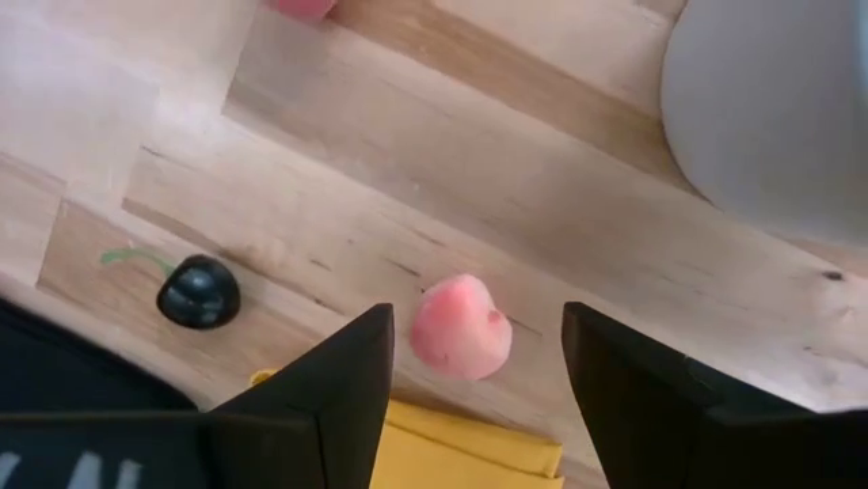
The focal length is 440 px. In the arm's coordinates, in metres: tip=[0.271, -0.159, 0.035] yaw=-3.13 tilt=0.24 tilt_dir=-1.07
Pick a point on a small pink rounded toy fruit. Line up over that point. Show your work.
Small pink rounded toy fruit: pixel (461, 326)
Spot straight below the gripper: (486, 290)
Error right in the picture ≈ -0.007 m
Error up in the picture ≈ -0.010 m
Picture right, in the arm's axes = (cos(yaw), sin(yaw)) = (cos(-3.13), sin(-3.13)) = (-1.000, -0.012)
Picture up, in the arm's axes = (-sin(yaw), cos(yaw)) = (0.012, -1.000)
Move = error right × picture right + error up × picture up = -0.007 × (-1.000, -0.012) + (-0.010) × (0.012, -1.000) = (0.007, 0.010) m
Target = tip + move = (0.271, -0.159) + (0.007, 0.010) = (0.278, -0.149) m
Distance to move = √(0.007² + 0.010²) = 0.012 m
Lined up before moving (within 0.02 m)? 0.012 < 0.02, so yes
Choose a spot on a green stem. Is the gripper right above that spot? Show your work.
Green stem: pixel (130, 253)
Spot straight below the gripper: (486, 290)
Error right in the picture ≈ -0.130 m
Error up in the picture ≈ 0.008 m
Picture right, in the arm's axes = (cos(yaw), sin(yaw)) = (cos(-3.13), sin(-3.13)) = (-1.000, -0.012)
Picture up, in the arm's axes = (-sin(yaw), cos(yaw)) = (0.012, -1.000)
Move = error right × picture right + error up × picture up = -0.130 × (-1.000, -0.012) + 0.008 × (0.012, -1.000) = (0.130, -0.006) m
Target = tip + move = (0.271, -0.159) + (0.130, -0.006) = (0.401, -0.165) m
Distance to move = √(0.130² + (-0.006)²) = 0.130 m
Lined up (within 0.02 m)? 0.130 ≥ 0.02, so no
